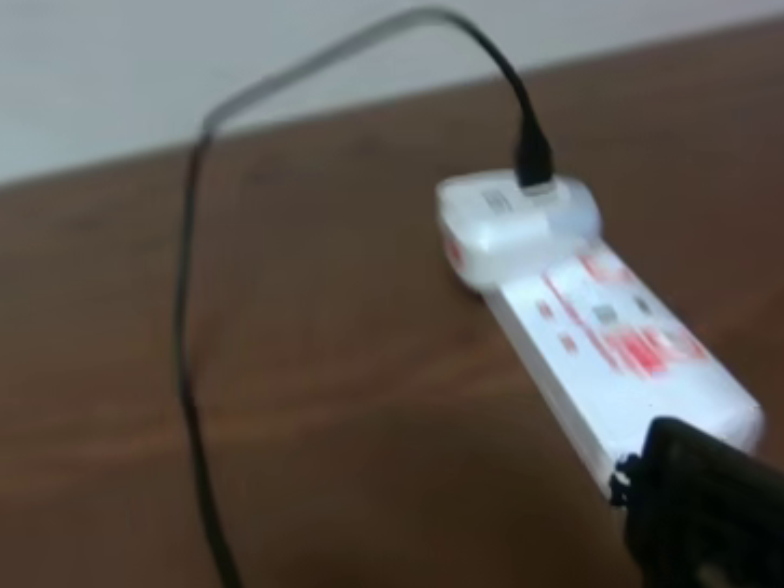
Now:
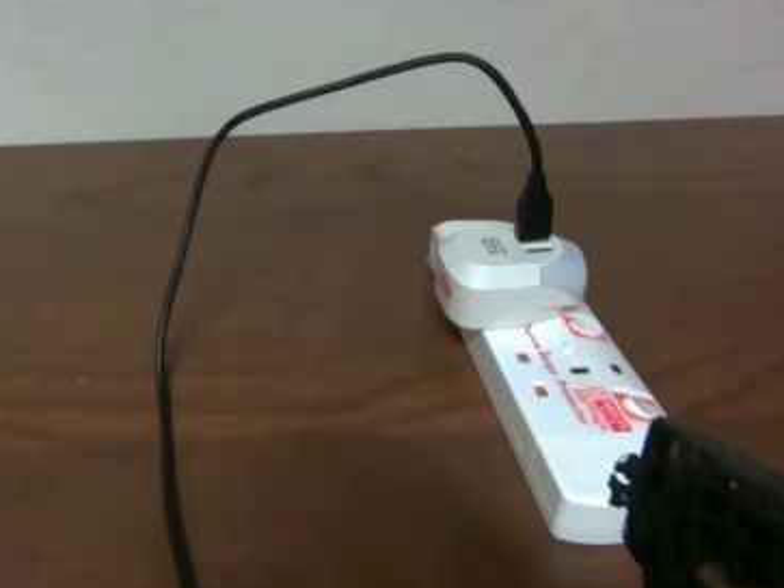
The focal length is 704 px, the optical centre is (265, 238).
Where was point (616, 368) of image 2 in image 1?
[644, 306]
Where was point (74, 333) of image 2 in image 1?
[95, 357]
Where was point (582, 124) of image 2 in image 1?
[579, 56]
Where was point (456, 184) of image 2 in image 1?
[458, 141]
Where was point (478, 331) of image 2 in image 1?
[495, 290]
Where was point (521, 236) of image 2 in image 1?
[523, 184]
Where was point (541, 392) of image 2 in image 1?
[568, 344]
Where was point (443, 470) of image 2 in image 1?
[479, 437]
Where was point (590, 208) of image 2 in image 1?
[598, 141]
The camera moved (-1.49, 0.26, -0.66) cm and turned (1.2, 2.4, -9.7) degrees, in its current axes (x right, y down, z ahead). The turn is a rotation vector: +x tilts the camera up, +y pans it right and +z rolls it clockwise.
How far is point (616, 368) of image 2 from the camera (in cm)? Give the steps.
Match in image 1: (644, 306)
Lens distortion: small
Corrected for the turn = (644, 306) rotated by (-1.2, -2.4, 9.7) degrees = (590, 379)
Shift in x = 590 - 616 = -26 px
Pixels from centre = 590 - 265 = 325 px
Depth = (focal length × move right - pixels from centre × move ahead) / shift = (704 × (-1.49) - 325 × (-0.66)) / (-26) = (-1048.96 - (-214.5)) / (-26) = -834.46 / (-26) = 32.1 cm
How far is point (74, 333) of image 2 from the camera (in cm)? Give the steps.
Match in image 1: (95, 357)
Lens distortion: small
Corrected for the turn = (95, 357) rotated by (-1.2, -2.4, 9.7) degrees = (44, 340)
Shift in x = 44 - 74 = -30 px
Pixels from centre = 44 - 265 = -221 px
Depth = (focal length × move right - pixels from centre × move ahead) / shift = (704 × (-1.49) - (-221) × (-0.66)) / (-30) = (-1048.96 - 145.86) / (-30) = -1194.82 / (-30) = 39.8 cm
